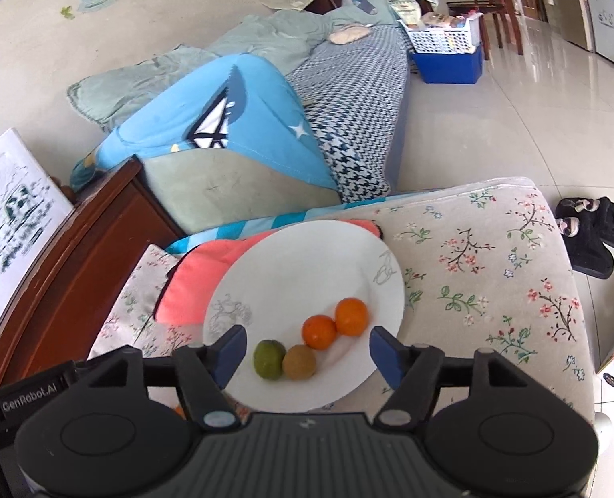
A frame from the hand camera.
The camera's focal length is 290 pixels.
### Could you tell me how far apart the surface at (x=117, y=288) and the surface at (x=330, y=382) really are?
[a] 178mm
[b] 386mm
[b]

### Distance of the surface at (x=98, y=353) relative to the surface at (x=141, y=134)?
[a] 346mm
[b] 167mm
[a]

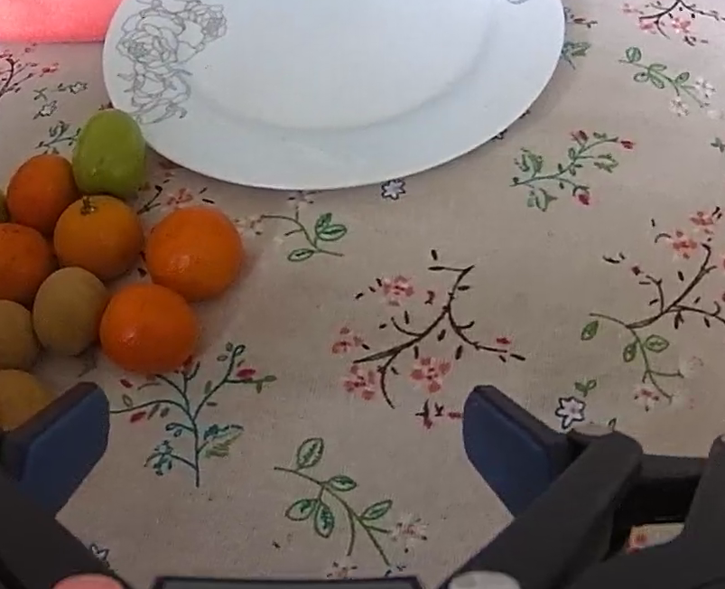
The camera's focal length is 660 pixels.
### Could you tell me how far apart the surface at (x=655, y=180) and the surface at (x=237, y=523) really are?
[a] 836mm
[b] 309mm
[c] 508mm
[d] 188mm
[d]

### Distance of the surface at (x=438, y=156) relative to the surface at (x=428, y=184)?
[a] 12mm
[b] 25mm
[a]

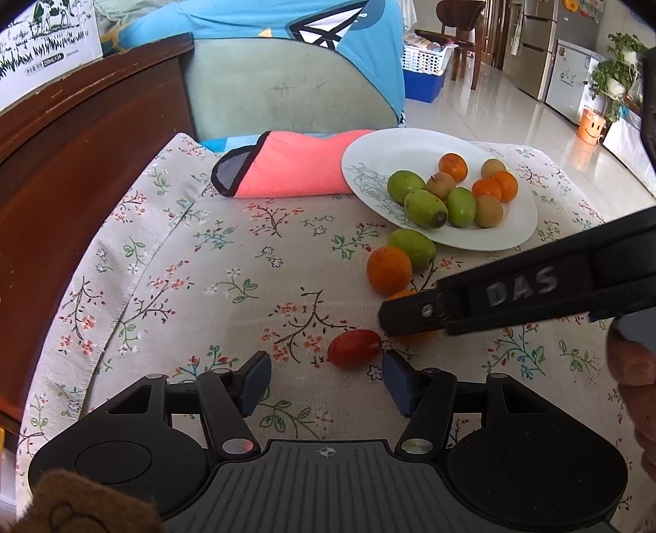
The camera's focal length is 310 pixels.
### Could you tell me how far apart the surface at (x=292, y=40) and the surface at (x=206, y=453) really are?
[a] 224mm
[b] 440mm
[c] 617mm
[d] 314mm
[b]

### Distance of the surface at (x=207, y=162) relative to the surface at (x=265, y=83)?
[a] 30mm
[b] 51mm
[c] 146mm
[d] 86mm
[c]

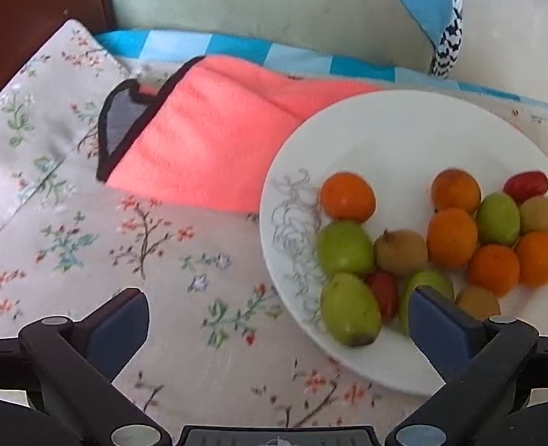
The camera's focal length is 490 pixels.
### Could you tell me how far apart the surface at (x=397, y=109) and the surface at (x=75, y=123) really are?
[a] 124mm
[b] 33mm
[c] 240mm
[d] 64mm
[c]

### Distance of the surface at (x=416, y=64) relative to the surface at (x=186, y=130)?
[a] 344mm
[b] 142mm
[c] 221mm
[c]

